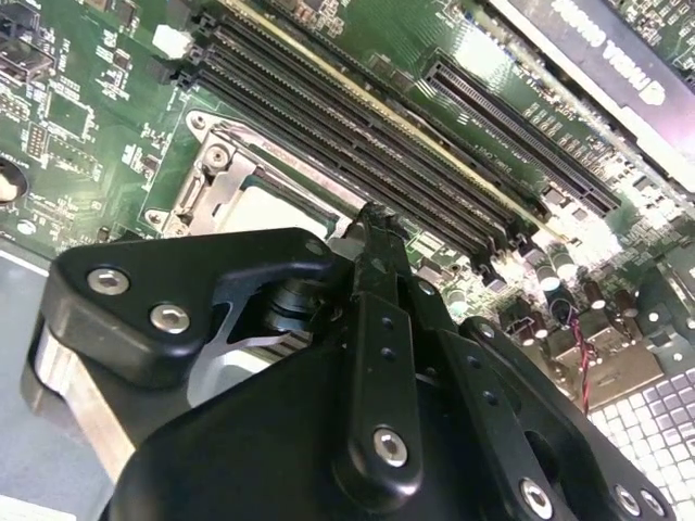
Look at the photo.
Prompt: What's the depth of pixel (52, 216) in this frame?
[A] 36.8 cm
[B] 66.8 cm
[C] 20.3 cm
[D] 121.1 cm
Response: C

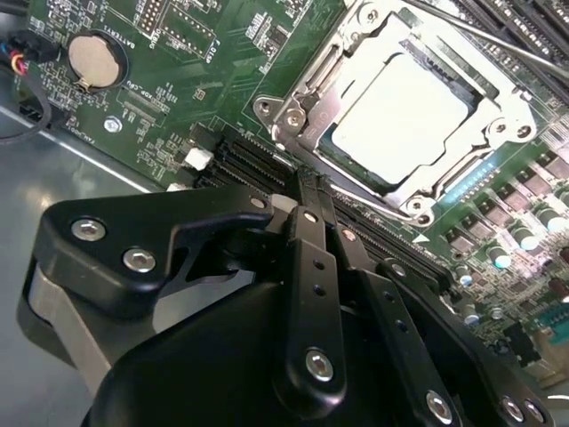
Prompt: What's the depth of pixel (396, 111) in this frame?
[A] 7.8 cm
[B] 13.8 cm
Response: B

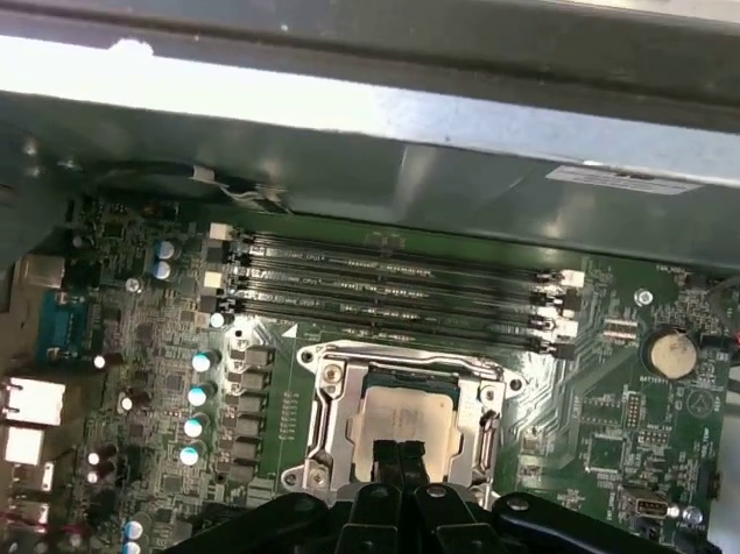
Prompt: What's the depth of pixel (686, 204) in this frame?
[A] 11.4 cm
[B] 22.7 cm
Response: A

